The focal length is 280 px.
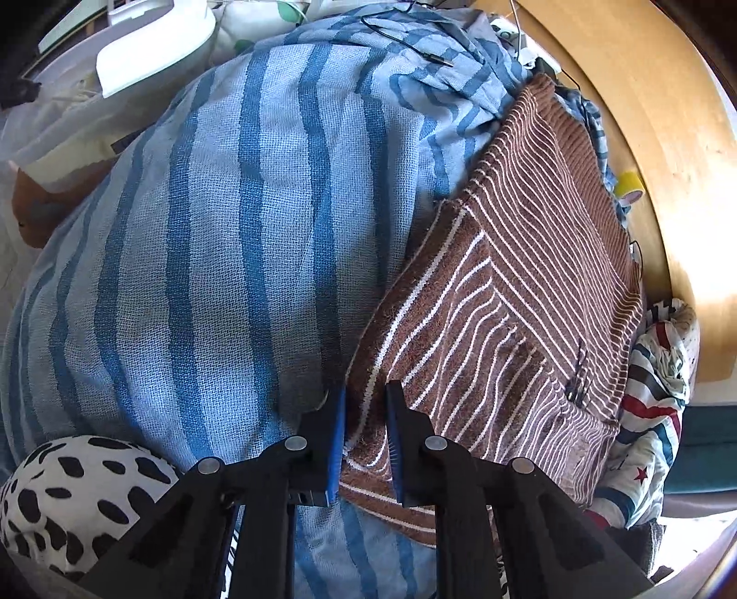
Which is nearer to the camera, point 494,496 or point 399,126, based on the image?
point 494,496

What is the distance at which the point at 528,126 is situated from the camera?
0.26 m

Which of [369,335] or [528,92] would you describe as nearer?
[369,335]

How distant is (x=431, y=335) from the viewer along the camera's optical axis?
17.4 cm

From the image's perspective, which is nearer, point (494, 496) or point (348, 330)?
point (494, 496)

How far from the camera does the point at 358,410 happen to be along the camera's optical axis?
14.8cm

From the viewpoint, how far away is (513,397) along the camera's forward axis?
0.23 meters

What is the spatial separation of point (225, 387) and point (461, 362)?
0.17 metres

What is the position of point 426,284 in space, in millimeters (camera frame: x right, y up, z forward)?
(36, 16, 170)

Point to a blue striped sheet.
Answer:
(221,221)

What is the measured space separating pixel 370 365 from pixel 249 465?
0.09 metres

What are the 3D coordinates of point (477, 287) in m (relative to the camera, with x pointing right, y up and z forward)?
(0.089, 0.019, 0.216)

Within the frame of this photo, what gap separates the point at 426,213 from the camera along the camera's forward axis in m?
0.20

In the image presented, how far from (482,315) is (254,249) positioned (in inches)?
7.10

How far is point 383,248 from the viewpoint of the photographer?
0.19 meters

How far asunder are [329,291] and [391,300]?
0.04m

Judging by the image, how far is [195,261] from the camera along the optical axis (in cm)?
13.8

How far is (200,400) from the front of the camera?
13.7cm
